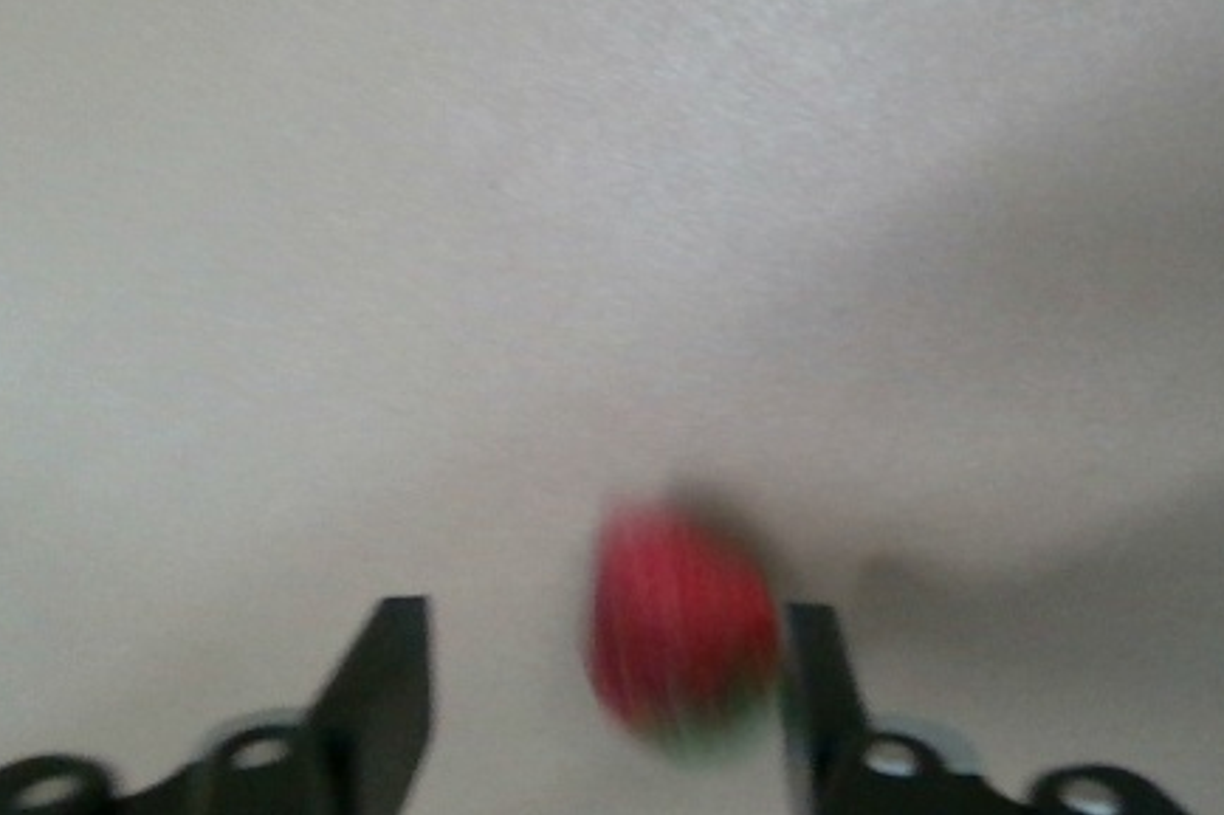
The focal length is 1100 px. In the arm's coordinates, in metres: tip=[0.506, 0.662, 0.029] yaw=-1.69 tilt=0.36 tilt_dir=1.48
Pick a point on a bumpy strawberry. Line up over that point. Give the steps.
Bumpy strawberry: at (686, 616)
Where the gripper would land: (662, 601)
Offset right in the picture ≈ 0.004 m
Offset up in the picture ≈ -0.002 m
Picture right, in the arm's axes = (cos(yaw), sin(yaw)) = (cos(-1.69), sin(-1.69)) = (-0.119, -0.993)
Picture up, in the arm's axes = (-sin(yaw), cos(yaw)) = (0.993, -0.119)
Move = offset right * picture right + offset up * picture up = 0.004 * (-0.119, -0.993) + (-0.002) * (0.993, -0.119) = (-0.002, -0.004) m
New position = tip + move = (0.506, 0.662) + (-0.002, -0.004) = (0.504, 0.658) m
Length of the move = sqrt((-0.002)^2 + (-0.004)^2) = 0.004 m
Already lined up (within 0.02 m)? 0.004 < 0.02, so yes
